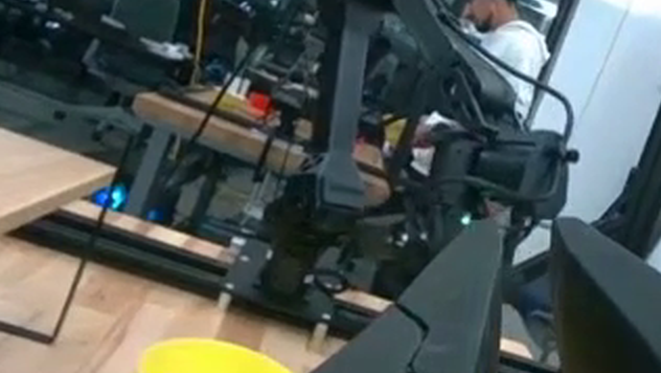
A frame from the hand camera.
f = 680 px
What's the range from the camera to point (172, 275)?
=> Approximately 78.1 centimetres
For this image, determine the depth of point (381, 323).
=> Approximately 7.2 centimetres
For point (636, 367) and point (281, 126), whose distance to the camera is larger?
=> Point (281, 126)
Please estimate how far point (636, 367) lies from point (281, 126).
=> Approximately 213.5 centimetres
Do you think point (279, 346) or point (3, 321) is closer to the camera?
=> Point (3, 321)
